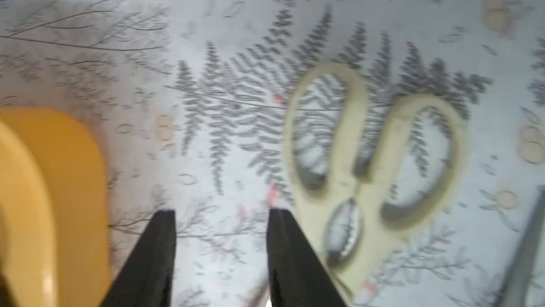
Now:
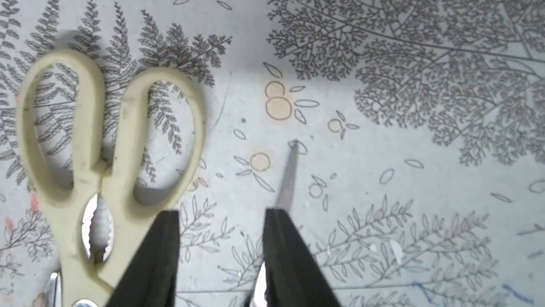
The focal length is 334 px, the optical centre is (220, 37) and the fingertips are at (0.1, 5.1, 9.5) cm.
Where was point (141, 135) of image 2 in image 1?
[400, 153]
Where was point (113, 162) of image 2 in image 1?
[373, 172]
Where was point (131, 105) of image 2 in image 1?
[405, 124]
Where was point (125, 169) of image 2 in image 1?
[387, 181]
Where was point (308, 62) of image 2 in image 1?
out of view
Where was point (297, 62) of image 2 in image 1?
out of view
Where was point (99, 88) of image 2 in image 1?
[365, 103]
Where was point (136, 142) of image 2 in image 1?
[399, 158]
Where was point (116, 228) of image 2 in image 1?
[362, 235]
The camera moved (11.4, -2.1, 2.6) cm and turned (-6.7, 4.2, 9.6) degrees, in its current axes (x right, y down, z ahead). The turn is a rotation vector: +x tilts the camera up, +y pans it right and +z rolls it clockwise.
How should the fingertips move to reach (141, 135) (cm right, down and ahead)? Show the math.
Same point in image 1: (400, 153)
Lens distortion: small
Corrected for the turn = (400, 153) rotated by (6.7, -4.2, -9.6) degrees = (378, 80)
Disparity in x = 378 - 141 = 237 px
Pixels from centre = 378 - 220 = 158 px
Depth = (focal length · move right - pixels from centre · move ahead) / disparity = (334 · 11.4 - 158 · 2.6) / 237 = (3807.6 - 410.8) / 237 = 3396.8 / 237 = 14.3 cm
Right of the camera ≈ -3.4 cm
Down from the camera ≈ 3.9 cm
From the fingertips = (right, down, depth) - fingertips = (-3.4, 3.9, 14.3) - (0.1, 5.1, 9.5) = (-3.5, -1.2, 4.8) cm
Between the fingers? no
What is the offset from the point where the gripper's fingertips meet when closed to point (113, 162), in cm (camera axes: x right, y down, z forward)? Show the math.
Same point in image 1: (373, 172)
Lens distortion: small
Corrected for the turn = (373, 172) rotated by (6.7, -4.2, -9.6) degrees = (355, 102)
Disparity in x = 355 - 113 = 242 px
Pixels from centre = 355 - 220 = 135 px
Depth = (focal length · move right - pixels from centre · move ahead) / disparity = (334 · 11.4 - 135 · 2.6) / 242 = (3807.6 - 351) / 242 = 3456.6 / 242 = 14.3 cm
Right of the camera ≈ -4.6 cm
Down from the camera ≈ 5.0 cm
From the fingertips = (right, down, depth) - fingertips = (-4.6, 5.0, 14.3) - (0.1, 5.1, 9.5) = (-4.7, -0.1, 4.8) cm
Between the fingers? no
